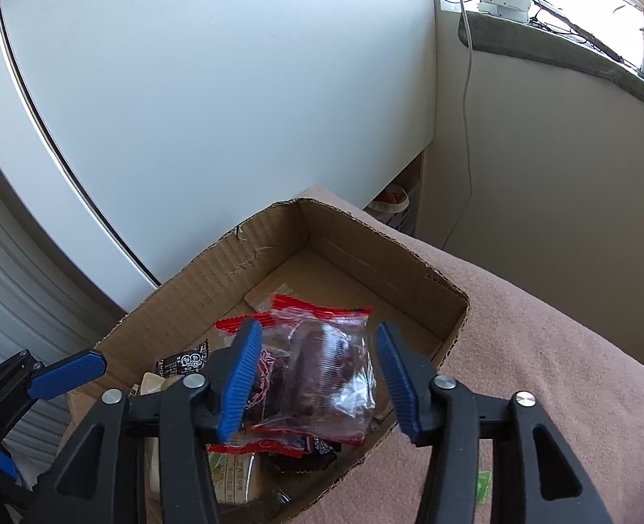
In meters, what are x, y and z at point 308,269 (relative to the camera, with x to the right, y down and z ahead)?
(-0.012, 0.007, 0.255)

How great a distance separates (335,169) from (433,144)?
1.188 ft

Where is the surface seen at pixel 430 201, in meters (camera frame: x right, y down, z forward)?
(0.292, -0.161, 0.721)

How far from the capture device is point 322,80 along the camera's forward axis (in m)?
0.281

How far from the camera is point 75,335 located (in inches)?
11.48

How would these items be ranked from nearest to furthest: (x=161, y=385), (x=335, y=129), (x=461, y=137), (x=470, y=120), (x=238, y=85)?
(x=161, y=385) < (x=238, y=85) < (x=335, y=129) < (x=470, y=120) < (x=461, y=137)

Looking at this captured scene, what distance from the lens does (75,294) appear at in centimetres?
27.4

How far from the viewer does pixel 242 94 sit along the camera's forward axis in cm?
21.9

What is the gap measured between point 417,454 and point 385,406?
0.043m

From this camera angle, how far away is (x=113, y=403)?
0.060 meters

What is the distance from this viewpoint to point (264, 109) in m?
0.246

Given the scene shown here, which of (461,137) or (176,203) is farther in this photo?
(461,137)

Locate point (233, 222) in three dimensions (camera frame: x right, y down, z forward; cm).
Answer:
(-9.2, -4.1, 28.6)

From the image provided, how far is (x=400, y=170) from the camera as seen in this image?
1.762ft

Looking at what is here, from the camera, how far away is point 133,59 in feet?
0.426

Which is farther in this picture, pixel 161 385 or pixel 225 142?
pixel 225 142

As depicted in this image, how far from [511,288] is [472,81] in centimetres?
45.0

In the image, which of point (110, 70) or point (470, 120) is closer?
point (110, 70)

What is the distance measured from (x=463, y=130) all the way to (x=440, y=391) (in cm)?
60.9

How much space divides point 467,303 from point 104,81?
0.909ft

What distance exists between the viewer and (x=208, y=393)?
0.247 ft

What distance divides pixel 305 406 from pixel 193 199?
0.201 m

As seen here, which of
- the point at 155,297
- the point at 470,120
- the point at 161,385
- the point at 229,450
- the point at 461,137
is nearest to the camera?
the point at 229,450
